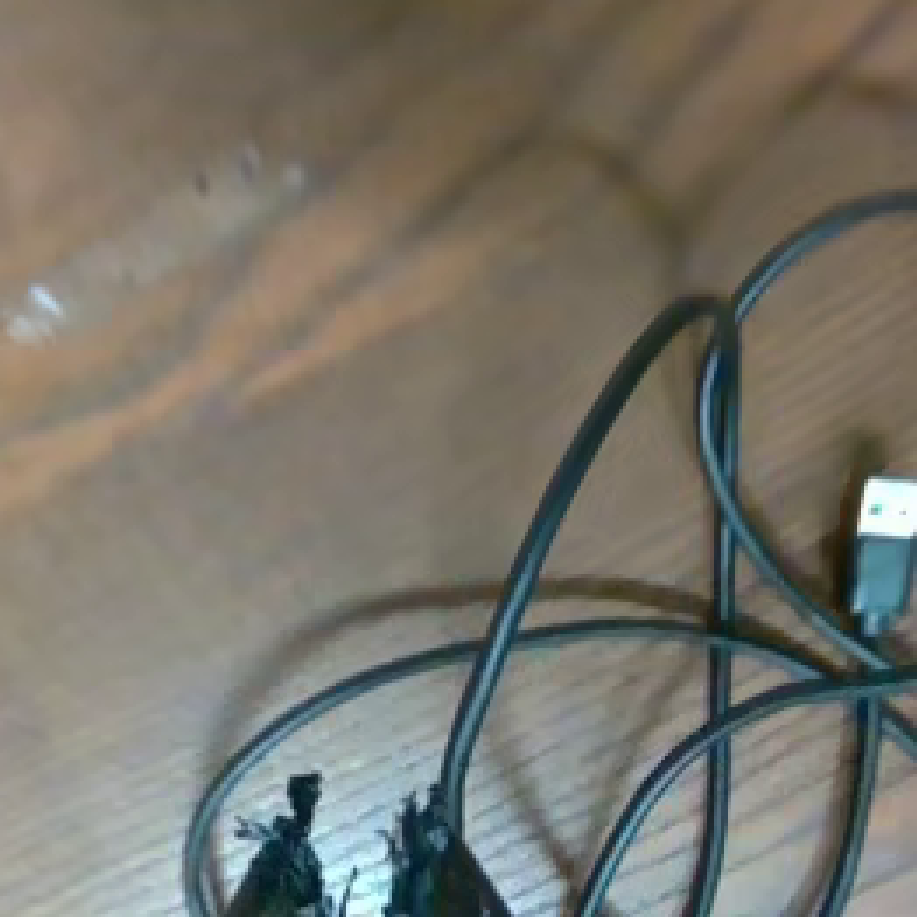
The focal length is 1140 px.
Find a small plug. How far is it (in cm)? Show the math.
Pixel: (890, 502)
Edge pixels: (875, 635), (894, 476)
Span in pixels = sqrt((894 - 875)^2 + (635 - 476)^2) = 160 px
True span: about 3.6 cm
Distance = focal length * true span / span in pixels = 1140 * 3.6 / 160 = 25.6 cm
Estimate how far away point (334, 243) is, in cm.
27.1
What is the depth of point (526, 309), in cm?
26.5
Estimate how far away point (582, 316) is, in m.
0.264
